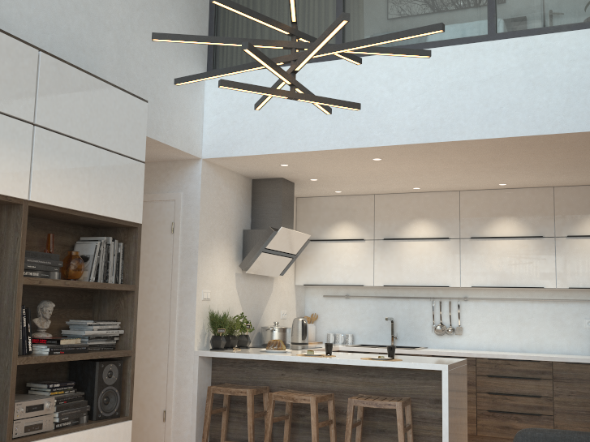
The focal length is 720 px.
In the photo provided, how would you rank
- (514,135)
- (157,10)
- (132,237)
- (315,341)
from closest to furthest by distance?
(132,237), (514,135), (157,10), (315,341)

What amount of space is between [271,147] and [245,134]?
0.26 meters

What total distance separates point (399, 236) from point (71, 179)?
416 centimetres

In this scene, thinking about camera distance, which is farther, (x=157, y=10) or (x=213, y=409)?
(x=213, y=409)

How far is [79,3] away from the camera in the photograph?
4.47 meters

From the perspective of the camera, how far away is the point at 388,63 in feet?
17.6

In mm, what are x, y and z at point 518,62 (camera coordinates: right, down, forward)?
(1534, -1090, 5010)

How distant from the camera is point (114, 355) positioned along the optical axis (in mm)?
4184

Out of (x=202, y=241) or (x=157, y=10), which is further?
(x=202, y=241)

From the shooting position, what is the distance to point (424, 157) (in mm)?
5675

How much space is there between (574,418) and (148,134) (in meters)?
4.30

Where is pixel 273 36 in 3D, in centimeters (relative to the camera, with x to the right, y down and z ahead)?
(-18, -150, 582)

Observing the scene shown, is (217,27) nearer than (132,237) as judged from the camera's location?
No

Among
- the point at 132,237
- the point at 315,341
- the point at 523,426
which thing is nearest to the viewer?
the point at 132,237

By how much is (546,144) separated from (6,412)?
3904 mm

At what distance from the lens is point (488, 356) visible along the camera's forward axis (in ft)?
21.6

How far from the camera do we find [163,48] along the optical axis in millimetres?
5366

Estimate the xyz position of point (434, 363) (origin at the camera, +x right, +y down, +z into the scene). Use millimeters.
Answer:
(957, 981, 4996)

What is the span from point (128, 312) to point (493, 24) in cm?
319

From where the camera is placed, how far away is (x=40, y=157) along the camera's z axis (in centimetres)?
361

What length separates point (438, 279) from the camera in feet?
23.3

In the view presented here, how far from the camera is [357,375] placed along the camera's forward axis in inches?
212

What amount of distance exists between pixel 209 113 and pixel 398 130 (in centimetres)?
160
